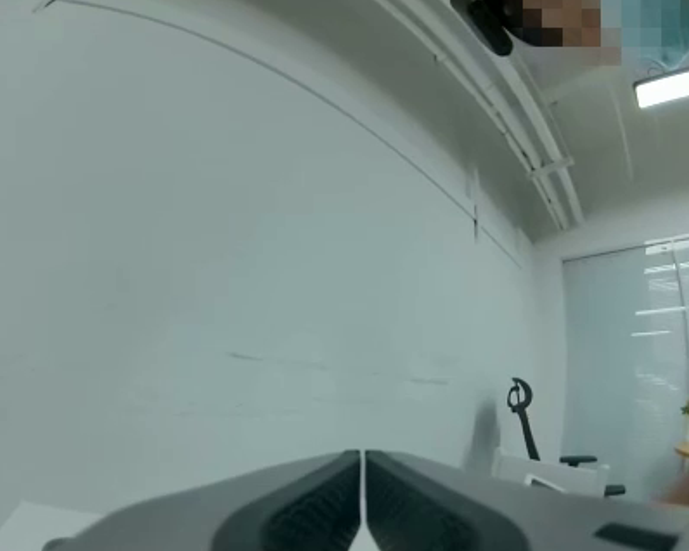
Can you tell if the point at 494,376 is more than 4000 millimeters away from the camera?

no

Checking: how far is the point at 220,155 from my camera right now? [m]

0.786 meters

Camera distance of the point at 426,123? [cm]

166.4 centimeters

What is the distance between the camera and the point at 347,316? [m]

0.905 meters

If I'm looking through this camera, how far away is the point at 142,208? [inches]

24.6 inches

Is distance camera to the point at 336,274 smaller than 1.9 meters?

yes

